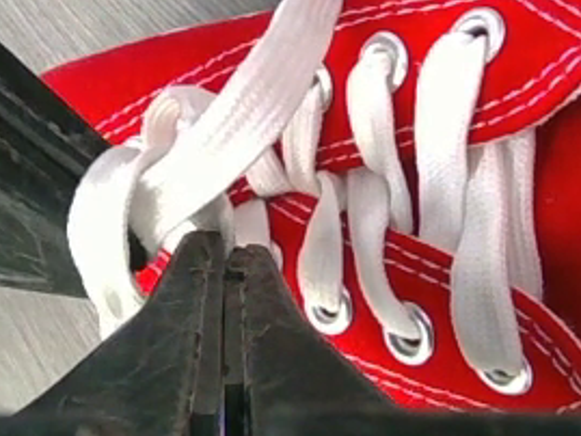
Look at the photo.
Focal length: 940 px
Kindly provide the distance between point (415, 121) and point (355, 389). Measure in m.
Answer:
approximately 0.061 m
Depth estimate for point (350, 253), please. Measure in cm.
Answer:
approximately 15.0 cm
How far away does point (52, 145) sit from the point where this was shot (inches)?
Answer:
approximately 4.9 in
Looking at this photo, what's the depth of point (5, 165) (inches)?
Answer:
approximately 4.8 in
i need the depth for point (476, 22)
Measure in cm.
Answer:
approximately 13.2 cm
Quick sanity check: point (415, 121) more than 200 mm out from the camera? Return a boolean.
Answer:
false
